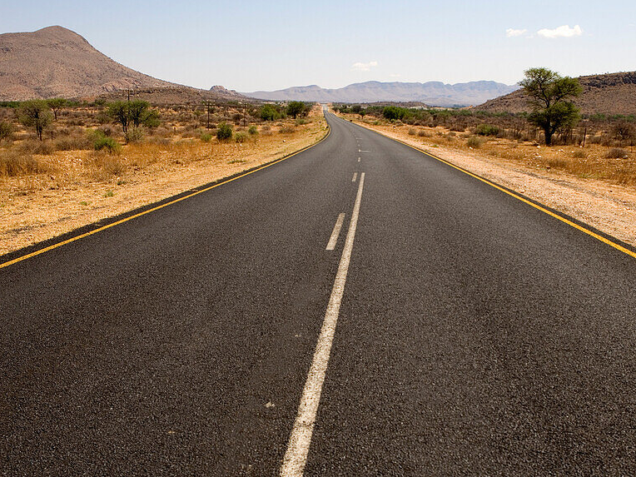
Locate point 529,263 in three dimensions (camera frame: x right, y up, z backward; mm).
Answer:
(2981, -355, -5930)

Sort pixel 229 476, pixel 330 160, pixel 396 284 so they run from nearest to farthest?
pixel 229 476
pixel 396 284
pixel 330 160

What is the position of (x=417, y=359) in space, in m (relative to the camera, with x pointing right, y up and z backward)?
(0.85, -1.03, -3.59)

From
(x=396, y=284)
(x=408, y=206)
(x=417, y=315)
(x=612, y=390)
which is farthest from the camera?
(x=408, y=206)

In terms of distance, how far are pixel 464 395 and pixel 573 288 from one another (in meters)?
2.82

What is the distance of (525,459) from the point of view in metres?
2.46

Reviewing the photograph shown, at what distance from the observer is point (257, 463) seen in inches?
100

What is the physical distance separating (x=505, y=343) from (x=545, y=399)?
83 centimetres

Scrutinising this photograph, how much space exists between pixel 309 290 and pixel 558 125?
32.3m

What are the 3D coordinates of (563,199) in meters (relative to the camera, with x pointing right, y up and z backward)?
(6.40, 1.01, -10.95)

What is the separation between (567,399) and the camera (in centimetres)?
301

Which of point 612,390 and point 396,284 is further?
point 396,284

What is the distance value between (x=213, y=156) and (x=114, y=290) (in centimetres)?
1894

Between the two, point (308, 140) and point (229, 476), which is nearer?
point (229, 476)

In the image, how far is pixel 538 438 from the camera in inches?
104

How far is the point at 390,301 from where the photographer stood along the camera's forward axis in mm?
4761

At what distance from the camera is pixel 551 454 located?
249 cm

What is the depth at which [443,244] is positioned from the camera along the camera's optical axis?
6.95m

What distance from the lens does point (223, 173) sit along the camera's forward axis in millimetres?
16571

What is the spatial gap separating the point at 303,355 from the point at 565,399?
206cm

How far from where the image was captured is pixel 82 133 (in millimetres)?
32786

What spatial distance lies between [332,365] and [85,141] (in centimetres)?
2772
